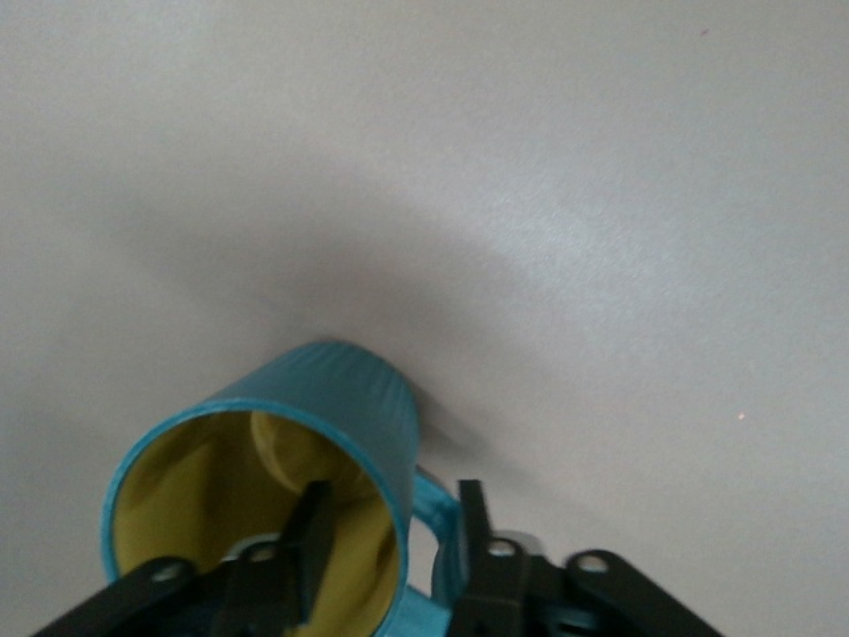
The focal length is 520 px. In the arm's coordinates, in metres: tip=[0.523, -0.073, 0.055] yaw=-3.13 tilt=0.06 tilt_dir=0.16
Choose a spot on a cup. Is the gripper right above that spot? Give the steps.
Cup: pixel (285, 493)
Going straight down, the gripper lands at: (393, 507)
Error right in the picture ≈ -0.053 m
Error up in the picture ≈ -0.020 m (measured parallel to the ground, though from here the point appears above the landing spot)
Picture right, in the arm's axes = (cos(yaw), sin(yaw)) = (cos(-3.13), sin(-3.13)) = (-1.000, -0.012)
Picture up, in the arm's axes = (-sin(yaw), cos(yaw)) = (0.012, -1.000)
Move = error right × picture right + error up × picture up = -0.053 × (-1.000, -0.012) + (-0.020) × (0.012, -1.000) = (0.053, 0.021) m
New position = tip + move = (0.523, -0.073) + (0.053, 0.021) = (0.576, -0.052) m
Distance to move = √(0.053² + 0.021²) = 0.057 m
Lined up (within 0.02 m)? 0.057 ≥ 0.02, so no
